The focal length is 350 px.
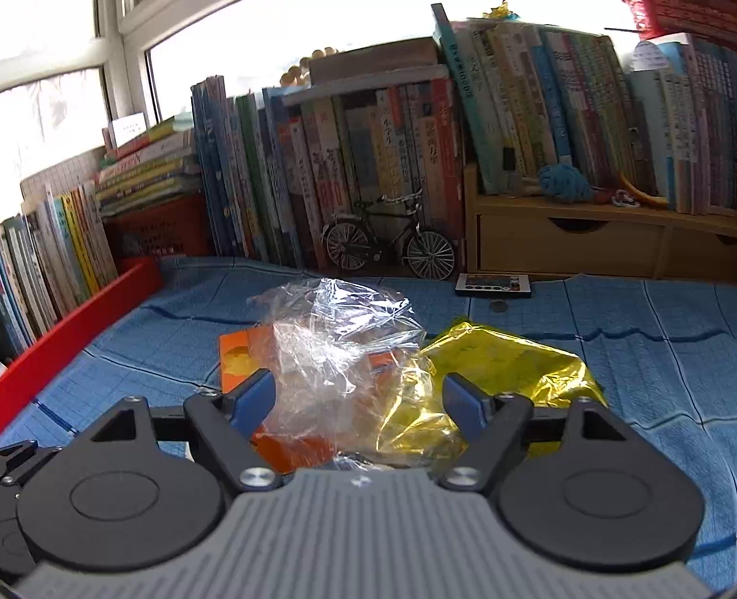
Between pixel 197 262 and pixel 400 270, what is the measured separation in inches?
11.57

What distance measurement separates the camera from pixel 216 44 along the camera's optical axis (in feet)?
1.77

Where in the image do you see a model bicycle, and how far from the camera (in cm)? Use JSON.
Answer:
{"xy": [431, 253], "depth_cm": 40.4}

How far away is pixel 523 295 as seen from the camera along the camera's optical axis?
0.34 m

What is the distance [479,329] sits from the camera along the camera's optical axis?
23.0 cm

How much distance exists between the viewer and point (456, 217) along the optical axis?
385 millimetres

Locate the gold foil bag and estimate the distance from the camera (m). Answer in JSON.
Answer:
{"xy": [499, 368], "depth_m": 0.212}

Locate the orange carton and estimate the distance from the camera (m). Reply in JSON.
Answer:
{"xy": [238, 358], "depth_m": 0.248}

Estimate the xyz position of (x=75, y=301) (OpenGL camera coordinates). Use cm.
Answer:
(-47.7, -0.6, -43.1)

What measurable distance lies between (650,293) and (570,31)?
31.6 cm

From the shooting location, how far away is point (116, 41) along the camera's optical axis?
0.51 metres

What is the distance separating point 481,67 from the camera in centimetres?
33.0

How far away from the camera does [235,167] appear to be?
1.384 ft

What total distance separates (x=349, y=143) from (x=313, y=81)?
0.314 feet

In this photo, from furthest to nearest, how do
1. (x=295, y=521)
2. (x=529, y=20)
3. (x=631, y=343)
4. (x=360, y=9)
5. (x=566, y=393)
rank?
1. (x=360, y=9)
2. (x=529, y=20)
3. (x=631, y=343)
4. (x=566, y=393)
5. (x=295, y=521)

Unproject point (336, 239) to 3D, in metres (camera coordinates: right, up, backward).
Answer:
(-0.041, 0.077, -0.451)

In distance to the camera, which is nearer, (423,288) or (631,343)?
(631,343)

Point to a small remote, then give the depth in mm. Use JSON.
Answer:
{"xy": [492, 286], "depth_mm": 369}

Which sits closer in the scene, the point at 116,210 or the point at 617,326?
the point at 617,326

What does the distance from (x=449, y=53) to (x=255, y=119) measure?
252 millimetres

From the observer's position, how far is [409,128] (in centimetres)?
37.1
